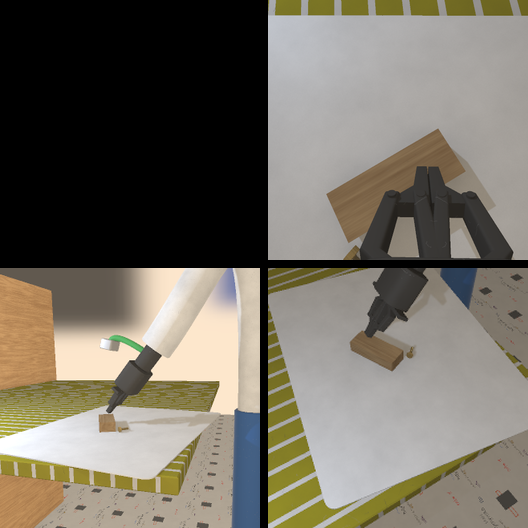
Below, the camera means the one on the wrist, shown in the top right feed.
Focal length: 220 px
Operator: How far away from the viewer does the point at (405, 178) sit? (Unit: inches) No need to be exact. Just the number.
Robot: 6
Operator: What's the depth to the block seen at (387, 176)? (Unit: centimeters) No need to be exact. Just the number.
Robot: 15
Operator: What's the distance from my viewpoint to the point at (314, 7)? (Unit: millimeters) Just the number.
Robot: 228
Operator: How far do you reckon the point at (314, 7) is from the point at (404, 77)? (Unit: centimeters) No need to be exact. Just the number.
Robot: 12
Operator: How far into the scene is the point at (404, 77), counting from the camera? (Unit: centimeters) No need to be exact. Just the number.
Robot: 19
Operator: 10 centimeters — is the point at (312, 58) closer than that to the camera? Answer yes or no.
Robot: no
